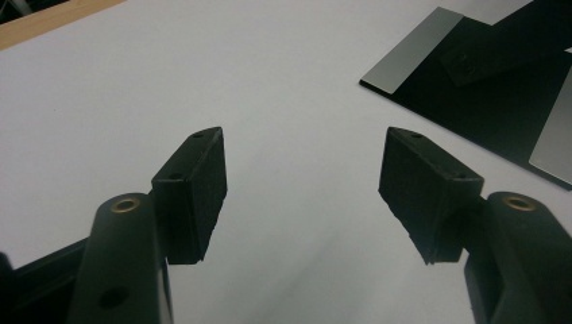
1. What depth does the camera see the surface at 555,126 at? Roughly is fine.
0.22 meters
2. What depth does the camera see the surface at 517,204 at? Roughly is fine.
0.07 meters
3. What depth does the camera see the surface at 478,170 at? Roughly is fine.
0.20 meters
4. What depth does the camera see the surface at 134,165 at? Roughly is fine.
0.19 meters
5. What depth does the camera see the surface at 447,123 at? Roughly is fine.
0.22 meters
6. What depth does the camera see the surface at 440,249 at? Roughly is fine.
0.08 meters
